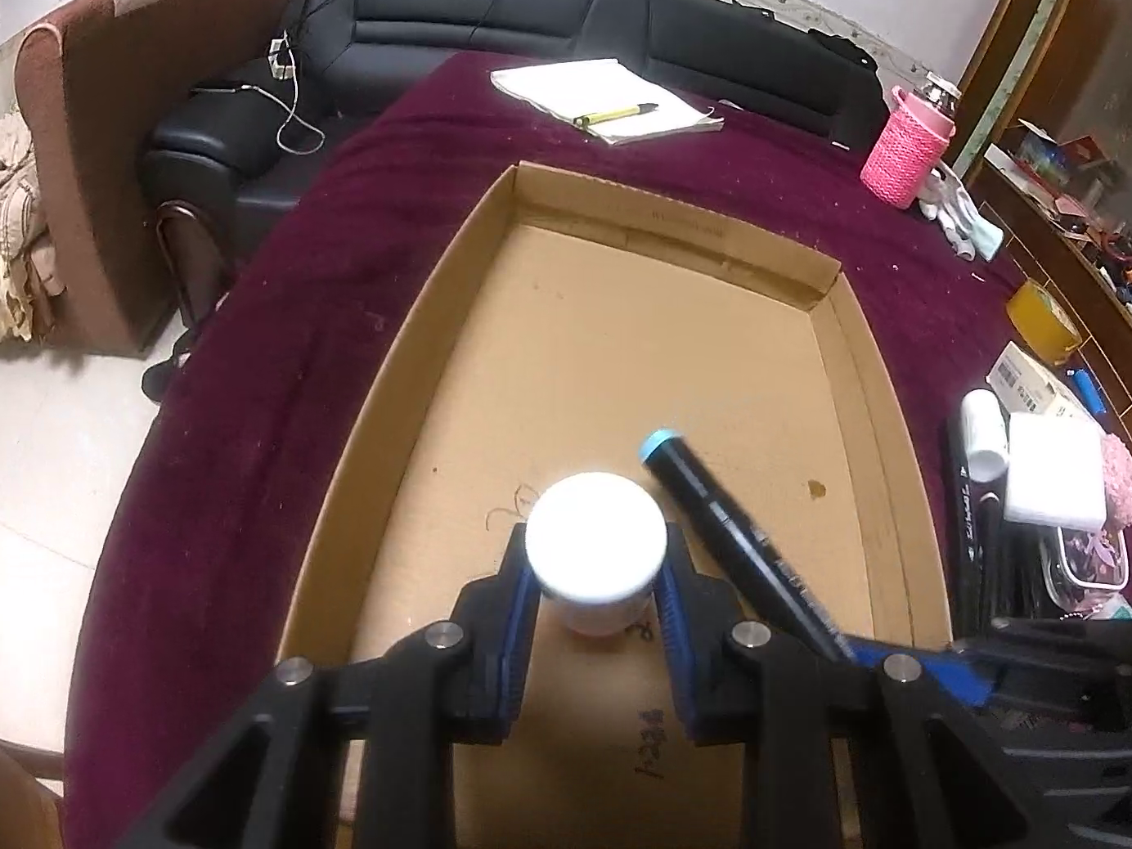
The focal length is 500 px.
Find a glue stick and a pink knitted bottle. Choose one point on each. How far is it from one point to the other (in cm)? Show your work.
Glue stick: pixel (597, 537), depth ≈ 9.8 cm
Pink knitted bottle: pixel (905, 146), depth ≈ 45.5 cm
Difference across the image ≈ 49.3 cm
Depth difference = 45.5 − 9.8 = 35.7 cm
Total distance = √(difference across the image² + depth difference²) = √(49.3² + 35.7²) = 60.9 cm
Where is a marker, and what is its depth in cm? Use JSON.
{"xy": [715, 502], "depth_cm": 14.3}
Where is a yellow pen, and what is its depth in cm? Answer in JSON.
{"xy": [613, 114], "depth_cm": 40.7}
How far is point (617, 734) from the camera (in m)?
0.127
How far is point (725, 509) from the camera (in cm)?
14.1
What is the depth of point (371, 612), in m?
0.132
